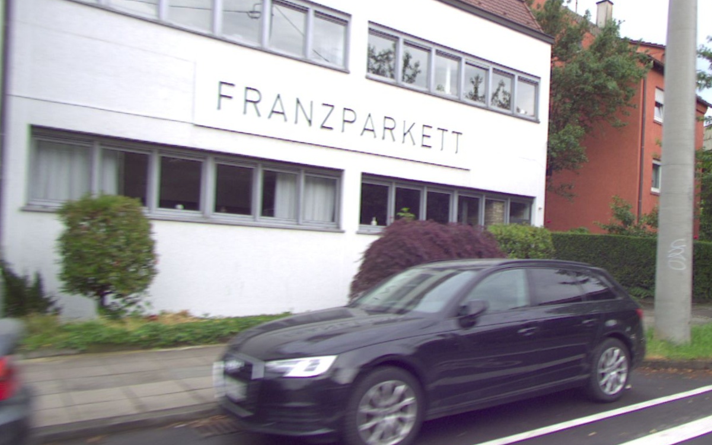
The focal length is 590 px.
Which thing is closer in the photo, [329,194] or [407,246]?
[407,246]

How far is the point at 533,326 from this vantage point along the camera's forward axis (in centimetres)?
497

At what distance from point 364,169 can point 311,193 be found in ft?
4.97

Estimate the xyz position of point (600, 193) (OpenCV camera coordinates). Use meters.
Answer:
(9.90, -1.15, 22.80)

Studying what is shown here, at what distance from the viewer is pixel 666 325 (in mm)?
8208

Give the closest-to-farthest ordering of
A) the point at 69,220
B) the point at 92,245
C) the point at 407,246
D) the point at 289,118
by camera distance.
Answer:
the point at 92,245 < the point at 407,246 < the point at 69,220 < the point at 289,118

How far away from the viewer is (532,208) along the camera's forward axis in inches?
750

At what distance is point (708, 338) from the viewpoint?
805 cm

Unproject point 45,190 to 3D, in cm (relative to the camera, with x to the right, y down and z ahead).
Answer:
(-601, -58, 1252)

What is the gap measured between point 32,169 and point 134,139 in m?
1.88

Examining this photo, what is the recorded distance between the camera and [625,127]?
22132 millimetres

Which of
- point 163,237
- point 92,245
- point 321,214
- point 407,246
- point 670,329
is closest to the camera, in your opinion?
point 670,329

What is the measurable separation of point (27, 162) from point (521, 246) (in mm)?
10638

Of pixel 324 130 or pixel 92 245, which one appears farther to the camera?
pixel 324 130

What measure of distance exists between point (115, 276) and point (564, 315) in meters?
7.70

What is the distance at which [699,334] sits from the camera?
837 cm

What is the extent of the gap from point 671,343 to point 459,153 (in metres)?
10.0

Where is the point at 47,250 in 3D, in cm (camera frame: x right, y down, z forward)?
(-578, 54, 1204)

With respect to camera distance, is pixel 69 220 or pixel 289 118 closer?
pixel 69 220

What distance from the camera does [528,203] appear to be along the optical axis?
1927cm

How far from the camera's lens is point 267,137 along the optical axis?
1425cm

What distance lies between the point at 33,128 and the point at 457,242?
8346 millimetres

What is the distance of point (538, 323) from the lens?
5.12 meters
